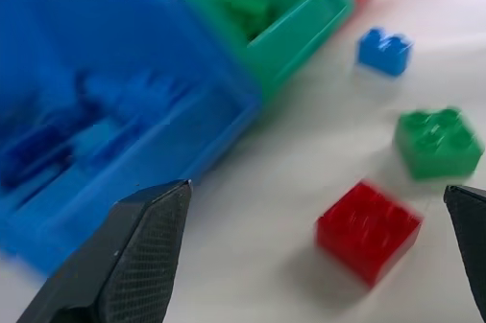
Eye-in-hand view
1. A robot ignoring depth compares the image sizes of the red block @ (366, 230) and the blue block @ (385, 55). Would it overestimate or underestimate the true size of the blue block @ (385, 55) relative to the red block @ (366, 230)?
Underestimate
2. After mirroring the image left-to-right, is the green block @ (437, 142) on the right or left side?
Left
3. For the quickest grab of the blue block @ (385, 55), should the gripper parked at the right or left edge of the picture be used?
Right
4. Would the green block @ (437, 142) survive a crop that discards the right half of the image?
No
5. Using clock directions with 12 straight ahead, is the red block @ (366, 230) nearer 3 o'clock or 9 o'clock for someone in front of the camera facing it?
9 o'clock
6. Using the usual image convention with the origin at the top-left corner, which has a greater row index: the red block @ (366, 230) or the blue block @ (385, 55)?
The red block
